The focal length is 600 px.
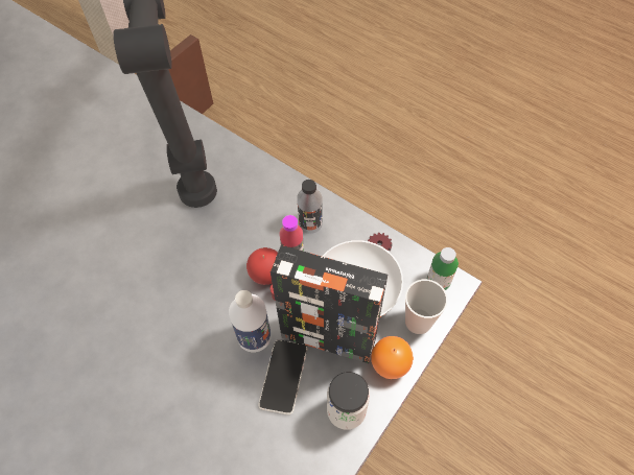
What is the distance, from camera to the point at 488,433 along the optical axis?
1894 mm

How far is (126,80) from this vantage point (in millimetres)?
1609

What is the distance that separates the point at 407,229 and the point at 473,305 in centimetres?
38.1

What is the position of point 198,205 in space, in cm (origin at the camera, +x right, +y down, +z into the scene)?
(-26.8, -7.4, 139.0)

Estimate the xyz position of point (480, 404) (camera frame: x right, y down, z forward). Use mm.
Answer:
(532, 542, 1941)

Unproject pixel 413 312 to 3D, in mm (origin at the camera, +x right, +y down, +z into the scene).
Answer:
(182, 143, 1139)

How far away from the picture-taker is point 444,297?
1161 mm

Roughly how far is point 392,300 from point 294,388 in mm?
267

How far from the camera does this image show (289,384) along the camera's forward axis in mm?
1179

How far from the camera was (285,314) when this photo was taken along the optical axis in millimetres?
1122

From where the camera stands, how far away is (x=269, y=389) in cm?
117.5

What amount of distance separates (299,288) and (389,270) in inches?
13.08

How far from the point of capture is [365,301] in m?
0.97

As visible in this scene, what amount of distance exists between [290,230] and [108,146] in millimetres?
582

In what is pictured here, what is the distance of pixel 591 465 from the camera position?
1839 millimetres

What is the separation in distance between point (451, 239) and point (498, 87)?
2.766ft

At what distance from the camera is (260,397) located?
3.833 feet
